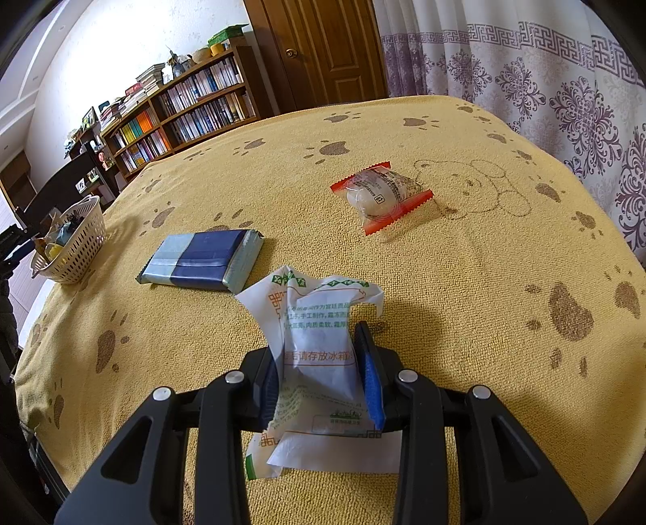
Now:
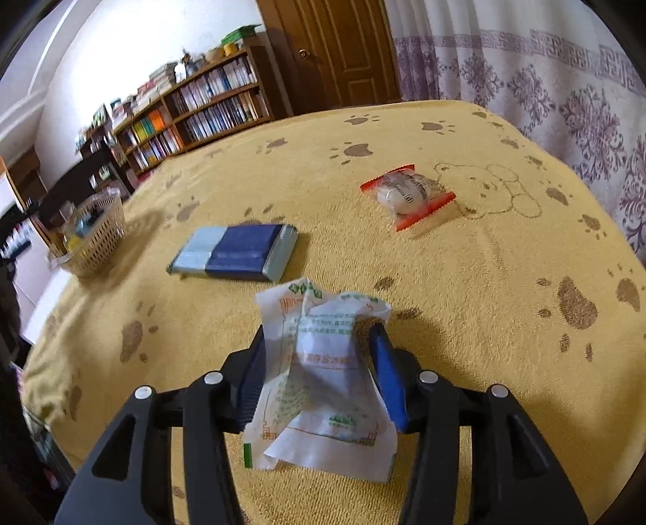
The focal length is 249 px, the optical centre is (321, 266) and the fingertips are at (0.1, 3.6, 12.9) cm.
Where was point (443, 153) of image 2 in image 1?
[425, 149]
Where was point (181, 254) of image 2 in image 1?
[150, 262]
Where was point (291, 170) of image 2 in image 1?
[265, 171]
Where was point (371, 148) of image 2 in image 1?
[348, 146]
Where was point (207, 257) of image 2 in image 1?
[173, 265]
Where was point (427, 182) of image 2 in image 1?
[401, 180]
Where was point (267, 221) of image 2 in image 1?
[235, 227]
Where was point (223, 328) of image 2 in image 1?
[186, 340]
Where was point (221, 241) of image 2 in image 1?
[187, 248]
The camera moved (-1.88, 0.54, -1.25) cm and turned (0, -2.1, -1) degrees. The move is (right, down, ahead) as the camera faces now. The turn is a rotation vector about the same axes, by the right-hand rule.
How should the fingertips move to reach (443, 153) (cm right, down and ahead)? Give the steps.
Match in image 1: (425, 149)
Lens distortion: too large to triangulate
Estimated depth: about 25.2 cm
Right of the camera: about 14.8 cm
Down from the camera: about -13.7 cm
Offset = (right, down, depth) - fingertips = (14.8, -13.7, 25.2) - (0.1, 3.6, 12.9) = (14.7, -17.3, 12.3) cm
Between the fingers? no
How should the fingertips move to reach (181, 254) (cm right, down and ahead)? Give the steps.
Match in image 1: (150, 262)
Lens distortion: too large to triangulate
Estimated depth: about 21.4 cm
Right of the camera: about -13.6 cm
Down from the camera: about -1.2 cm
Offset = (right, down, depth) - fingertips = (-13.6, -1.2, 21.4) - (0.1, 3.6, 12.9) = (-13.7, -4.8, 8.5) cm
Between the fingers? no
